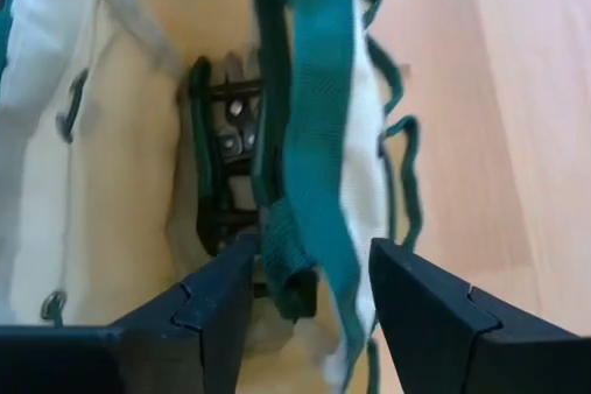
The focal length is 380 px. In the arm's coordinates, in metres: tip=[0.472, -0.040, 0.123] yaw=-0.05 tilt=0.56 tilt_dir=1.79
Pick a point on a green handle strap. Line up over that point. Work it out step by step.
Green handle strap: pixel (290, 267)
Spot straight below the gripper: (311, 253)
Error right in the image ≈ -0.007 m
Error up in the image ≈ -0.004 m
Image right, in the arm's axes = (cos(yaw), sin(yaw)) = (cos(-0.05), sin(-0.05)) = (0.999, -0.050)
Image up, in the arm's axes = (-sin(yaw), cos(yaw)) = (0.050, 0.999)
Move = error right · image right + error up · image up = -0.007 · (0.999, -0.050) + (-0.004) · (0.050, 0.999) = (-0.007, -0.004) m
Target = tip + move = (0.472, -0.040) + (-0.007, -0.004) = (0.465, -0.044) m
Distance to move = √((-0.007)² + (-0.004)²) = 0.008 m
Lined up already (within 0.02 m)? 0.008 < 0.02, so yes
